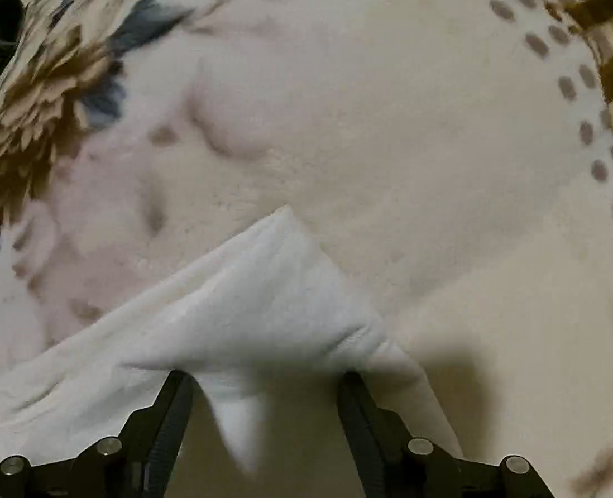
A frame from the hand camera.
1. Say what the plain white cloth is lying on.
The plain white cloth is lying on a cream fabric with a floral print.
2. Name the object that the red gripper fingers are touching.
The gripper fingers are black, not red; they are touching a white cloth.
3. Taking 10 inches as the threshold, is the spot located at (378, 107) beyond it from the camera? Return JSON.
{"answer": false}
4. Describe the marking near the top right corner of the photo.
Rows of brownish-grey dots
